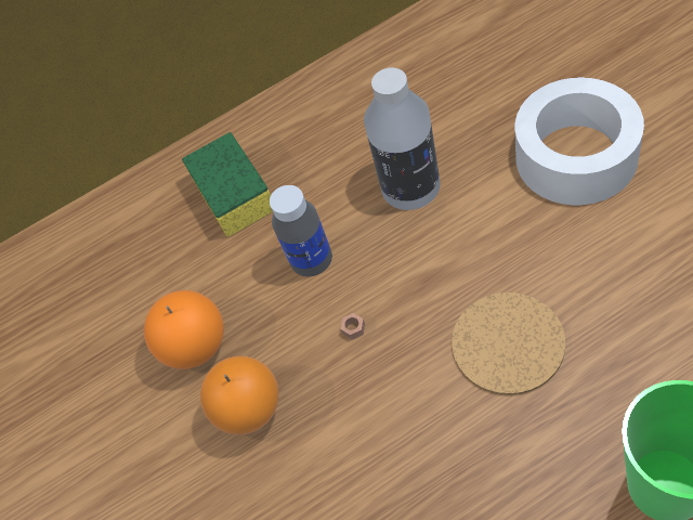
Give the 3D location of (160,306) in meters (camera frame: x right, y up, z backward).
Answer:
(-0.162, -0.040, -0.744)

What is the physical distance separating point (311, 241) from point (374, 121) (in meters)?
0.119

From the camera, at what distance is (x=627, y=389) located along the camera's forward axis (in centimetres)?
69.2

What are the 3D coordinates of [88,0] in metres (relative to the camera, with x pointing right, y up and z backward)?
(-0.699, 0.702, -2.302)

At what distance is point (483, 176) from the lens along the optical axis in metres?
0.830

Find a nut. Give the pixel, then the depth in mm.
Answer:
[354, 332], 755 mm

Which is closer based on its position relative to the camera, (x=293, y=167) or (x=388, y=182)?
(x=388, y=182)

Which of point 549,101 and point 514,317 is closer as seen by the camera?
point 514,317

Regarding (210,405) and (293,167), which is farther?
(293,167)

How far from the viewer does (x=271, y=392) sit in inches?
27.73

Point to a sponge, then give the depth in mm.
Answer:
[229, 183], 833 mm

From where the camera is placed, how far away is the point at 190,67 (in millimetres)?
2088

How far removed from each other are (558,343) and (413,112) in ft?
0.764

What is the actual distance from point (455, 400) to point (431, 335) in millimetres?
65

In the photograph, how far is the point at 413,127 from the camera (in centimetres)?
73.5

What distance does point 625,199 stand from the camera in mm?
786

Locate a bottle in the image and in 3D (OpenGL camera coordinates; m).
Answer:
(300, 232), at (-0.040, 0.024, -0.747)

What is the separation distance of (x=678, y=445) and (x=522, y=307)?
0.171 metres

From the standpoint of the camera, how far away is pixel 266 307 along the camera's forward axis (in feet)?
2.617

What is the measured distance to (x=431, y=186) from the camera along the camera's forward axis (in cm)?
81.0
